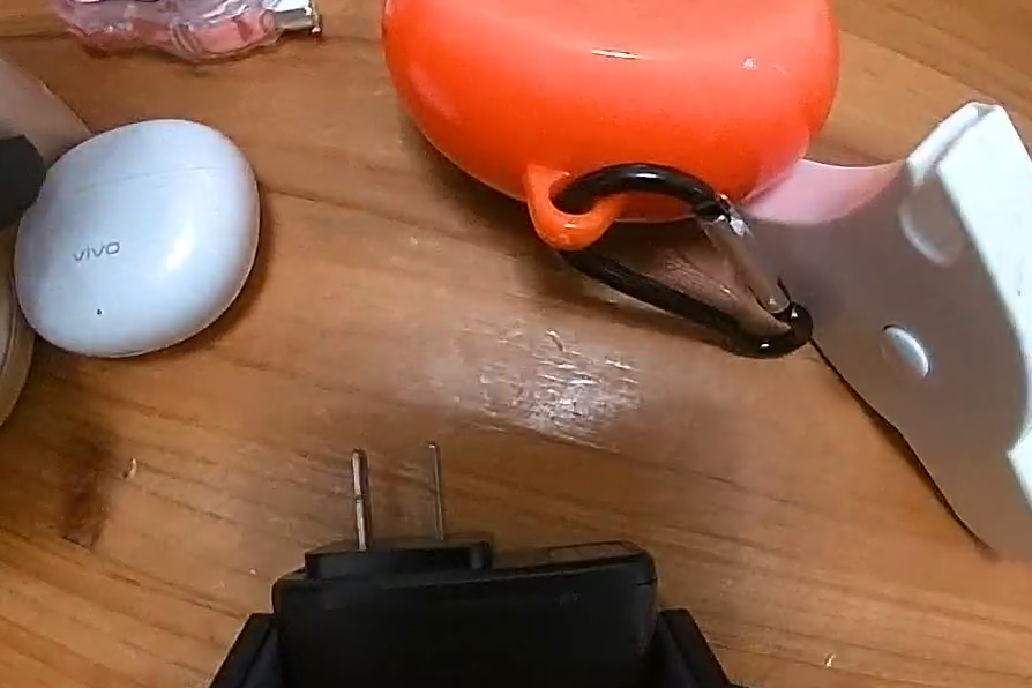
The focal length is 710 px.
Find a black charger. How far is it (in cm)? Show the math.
Pixel: (439, 649)
Edge pixels: (275, 620), (655, 587)
Apparent span = √((655 − 275)² + (620 − 587)²) = 381 px
True span ≈ 5.7 cm
Distance = focal length × true span / apparent span = 710 × 5.7 / 381 = 10.6 cm
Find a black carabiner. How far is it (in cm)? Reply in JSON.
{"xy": [715, 211], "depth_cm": 8.7}
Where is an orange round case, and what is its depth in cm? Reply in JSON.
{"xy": [574, 14], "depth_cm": 8.2}
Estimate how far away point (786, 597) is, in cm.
12.0
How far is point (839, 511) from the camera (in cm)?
12.0
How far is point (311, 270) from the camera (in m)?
0.131
